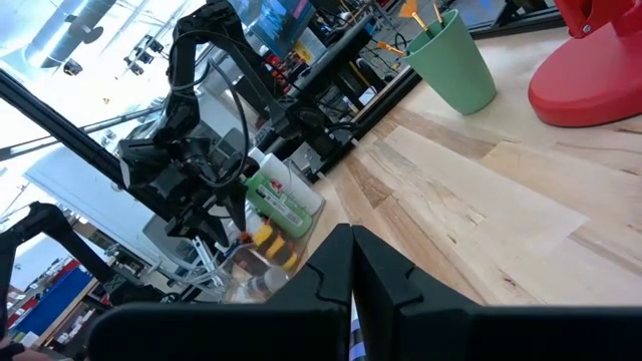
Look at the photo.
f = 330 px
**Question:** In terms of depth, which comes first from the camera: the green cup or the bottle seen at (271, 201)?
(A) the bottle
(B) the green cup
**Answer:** B

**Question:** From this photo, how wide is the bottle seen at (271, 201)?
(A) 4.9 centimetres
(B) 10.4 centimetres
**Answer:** A

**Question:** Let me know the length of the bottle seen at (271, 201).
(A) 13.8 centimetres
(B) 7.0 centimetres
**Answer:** A

